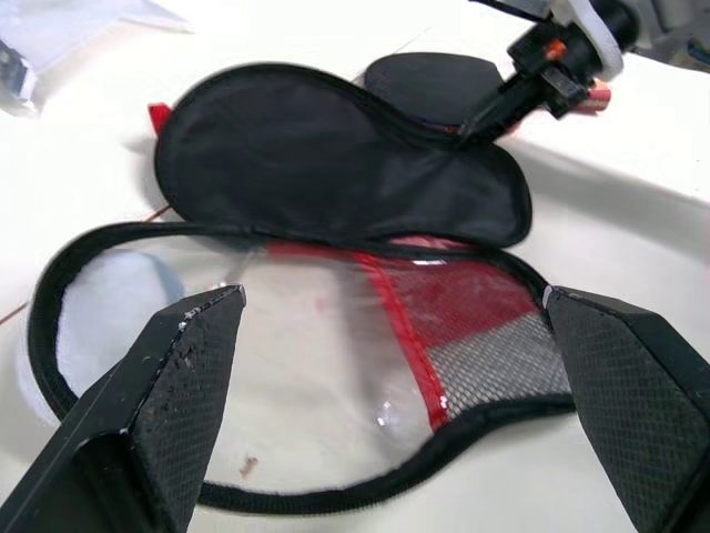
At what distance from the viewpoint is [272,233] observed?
0.26 metres

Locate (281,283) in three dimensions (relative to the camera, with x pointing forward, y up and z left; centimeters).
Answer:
(25.7, -0.9, 4.3)

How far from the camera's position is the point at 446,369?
21.8 cm

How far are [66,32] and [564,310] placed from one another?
1.588 feet

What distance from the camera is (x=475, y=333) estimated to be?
24.0 cm

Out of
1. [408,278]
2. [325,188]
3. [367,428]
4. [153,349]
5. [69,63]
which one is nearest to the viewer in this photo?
[153,349]

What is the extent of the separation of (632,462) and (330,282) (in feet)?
0.66

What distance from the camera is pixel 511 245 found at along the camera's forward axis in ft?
0.95

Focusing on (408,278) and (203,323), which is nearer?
(203,323)

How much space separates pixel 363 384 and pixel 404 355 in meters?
0.03

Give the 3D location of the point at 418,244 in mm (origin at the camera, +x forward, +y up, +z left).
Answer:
(277, 15, -40)

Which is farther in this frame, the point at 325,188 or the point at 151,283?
the point at 325,188

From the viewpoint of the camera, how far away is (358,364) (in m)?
0.23

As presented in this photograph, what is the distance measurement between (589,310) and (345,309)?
0.575 ft

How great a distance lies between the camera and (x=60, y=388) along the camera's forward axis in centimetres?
13.2

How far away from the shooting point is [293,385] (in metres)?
0.22

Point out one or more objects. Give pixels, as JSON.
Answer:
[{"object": "table tennis paddle", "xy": [432, 88]}]

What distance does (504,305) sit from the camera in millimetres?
260
